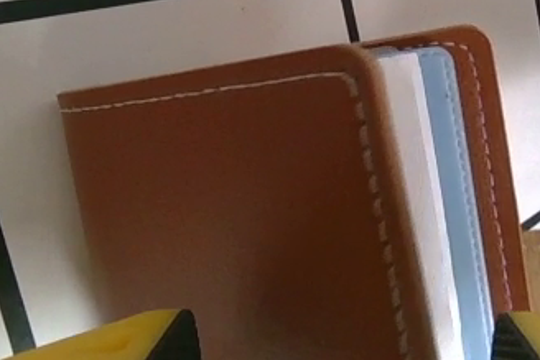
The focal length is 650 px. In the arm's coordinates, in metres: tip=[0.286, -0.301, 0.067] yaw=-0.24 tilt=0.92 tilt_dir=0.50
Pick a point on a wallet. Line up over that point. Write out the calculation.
Wallet: pixel (315, 199)
Spot straight below the gripper: (345, 340)
Offset right in the picture ≈ -0.008 m
Offset up in the picture ≈ 0.021 m
Picture right, in the arm's axes = (cos(yaw), sin(yaw)) = (cos(-0.24), sin(-0.24)) = (0.971, -0.238)
Picture up, in the arm's axes = (-sin(yaw), cos(yaw)) = (0.238, 0.971)
Move = offset right × picture right + offset up × picture up = -0.008 × (0.971, -0.238) + 0.021 × (0.238, 0.971) = (-0.003, 0.022) m
New position = tip + move = (0.286, -0.301) + (-0.003, 0.022) = (0.283, -0.279) m
Distance to move = √((-0.003)² + 0.022²) = 0.022 m
Already lined up (within 0.02 m)? 0.022 ≥ 0.02, so no
